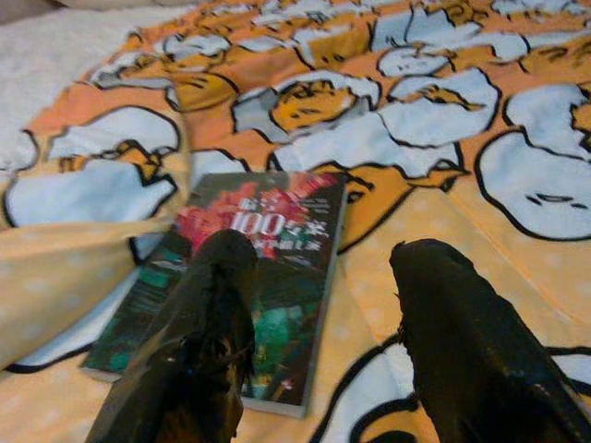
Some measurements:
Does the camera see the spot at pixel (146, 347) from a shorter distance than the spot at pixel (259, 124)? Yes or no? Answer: Yes.
